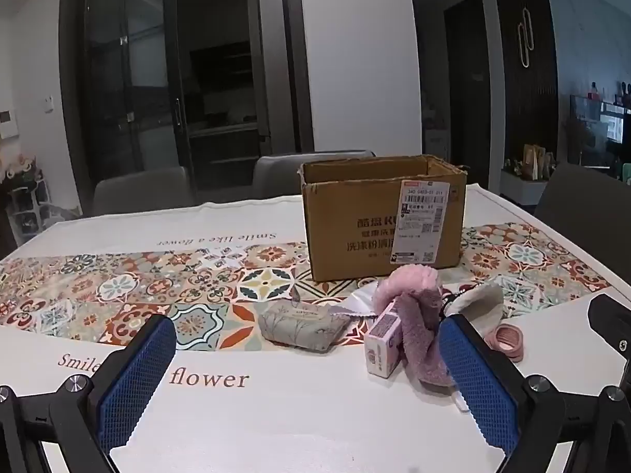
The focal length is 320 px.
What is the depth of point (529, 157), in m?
2.048
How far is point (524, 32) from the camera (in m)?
1.833
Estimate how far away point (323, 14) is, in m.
1.340
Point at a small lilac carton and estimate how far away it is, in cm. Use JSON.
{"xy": [383, 343], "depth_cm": 26.7}
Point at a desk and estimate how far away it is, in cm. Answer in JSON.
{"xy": [259, 470], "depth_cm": 19.9}
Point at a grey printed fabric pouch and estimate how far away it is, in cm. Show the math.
Location: (303, 327)
Edge pixels: (259, 315), (340, 333)
Apparent size = sqrt((340 - 259)**2 + (333 - 315)**2) = 83 px
Physical size ~ 9.3 cm
Distance = focal length * physical size / apparent size = 320 * 9.3 / 83 = 35.9 cm
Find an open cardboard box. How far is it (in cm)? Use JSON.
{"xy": [383, 216], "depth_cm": 41.9}
